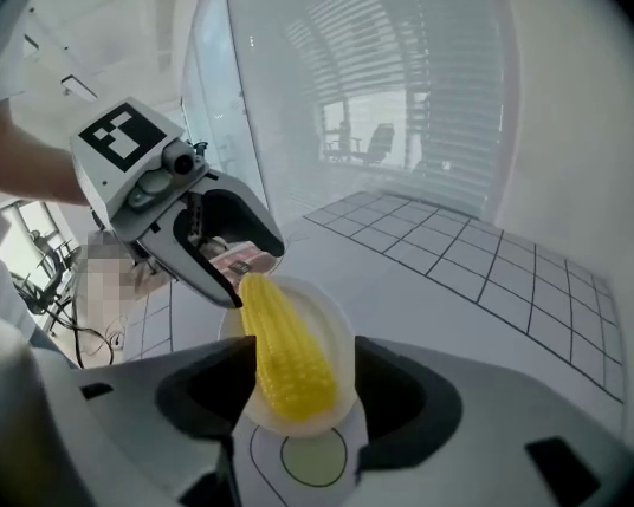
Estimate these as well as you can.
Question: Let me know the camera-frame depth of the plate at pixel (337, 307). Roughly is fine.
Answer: about 18 centimeters

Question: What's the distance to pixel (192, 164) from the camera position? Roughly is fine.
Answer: about 12 centimeters

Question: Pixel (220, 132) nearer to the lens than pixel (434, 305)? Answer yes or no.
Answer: no

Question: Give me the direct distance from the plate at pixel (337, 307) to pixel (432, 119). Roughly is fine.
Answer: about 39 centimeters

